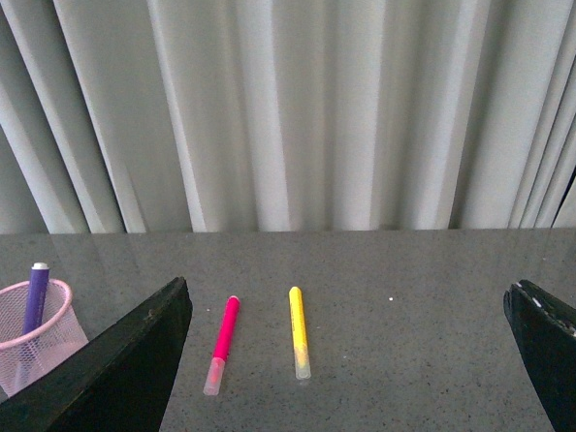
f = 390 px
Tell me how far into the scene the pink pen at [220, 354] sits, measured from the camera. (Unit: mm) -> about 427 mm
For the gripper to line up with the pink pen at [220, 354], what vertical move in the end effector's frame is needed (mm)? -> 288 mm down
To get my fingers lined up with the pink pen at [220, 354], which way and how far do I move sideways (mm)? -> 109 mm to the left
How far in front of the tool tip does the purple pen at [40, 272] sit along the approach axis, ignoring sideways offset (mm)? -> about 198 mm
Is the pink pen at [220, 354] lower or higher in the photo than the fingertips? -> lower
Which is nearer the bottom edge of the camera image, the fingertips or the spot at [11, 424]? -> the spot at [11, 424]
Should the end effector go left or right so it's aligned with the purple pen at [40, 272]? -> left
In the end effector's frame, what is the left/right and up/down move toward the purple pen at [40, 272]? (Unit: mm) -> 260 mm to the left, then 163 mm down
